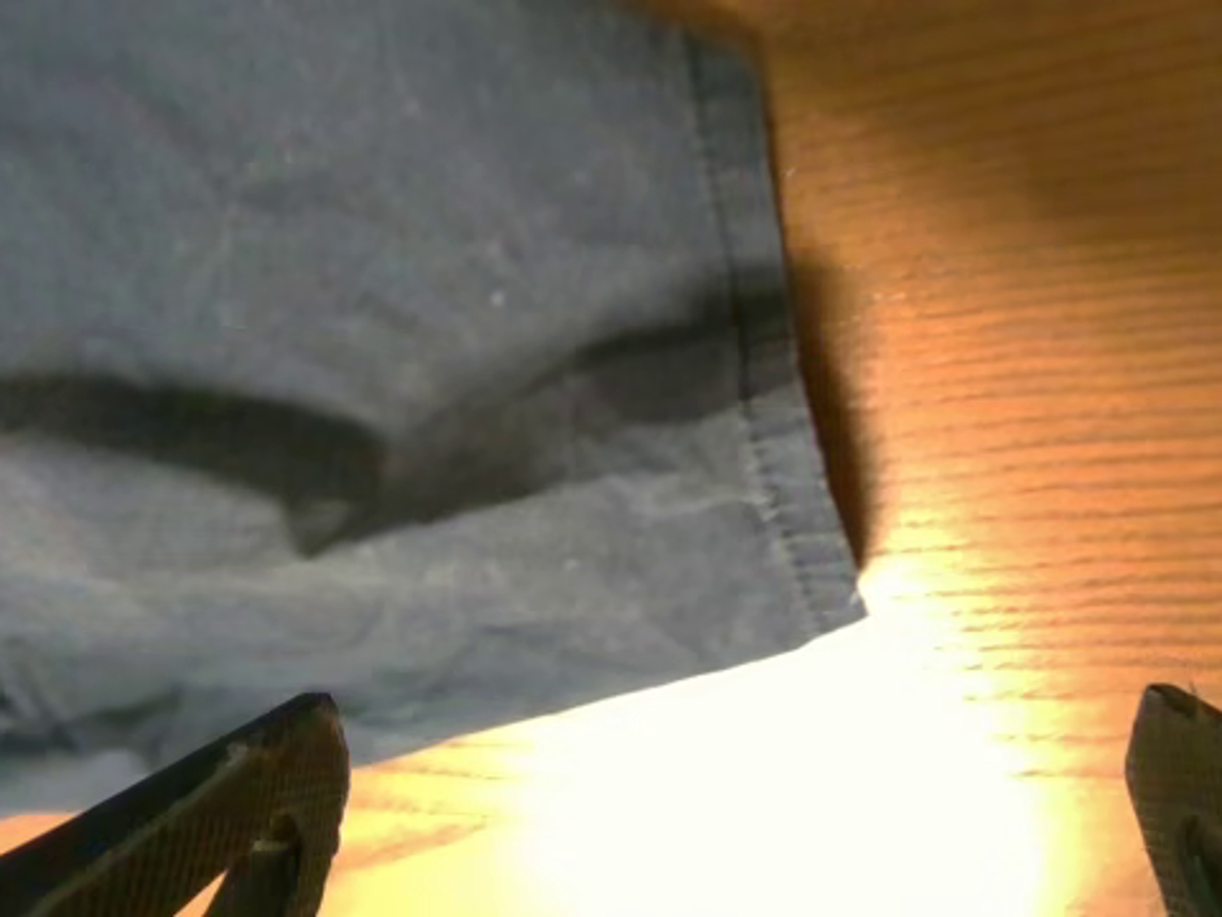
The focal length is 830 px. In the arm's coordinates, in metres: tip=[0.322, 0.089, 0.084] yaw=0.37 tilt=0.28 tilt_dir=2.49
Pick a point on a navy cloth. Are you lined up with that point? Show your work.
Navy cloth: pixel (372, 449)
Spot straight below the gripper: (794, 529)
Error right in the image: about -0.101 m
Error up in the image: about 0.016 m
Image right, in the arm's axes = (cos(yaw), sin(yaw)) = (cos(0.37), sin(0.37)) = (0.932, 0.362)
Image up, in the arm's axes = (-sin(yaw), cos(yaw)) = (-0.362, 0.932)
Move = error right * image right + error up * image up = -0.101 * (0.932, 0.362) + 0.016 * (-0.362, 0.932) = (-0.100, -0.022) m
Target = tip + move = (0.322, 0.089) + (-0.100, -0.022) = (0.222, 0.067) m
Distance to move = sqrt((-0.100)^2 + (-0.022)^2) = 0.102 m
Lined up (within 0.02 m)? 0.102 >= 0.02, so no
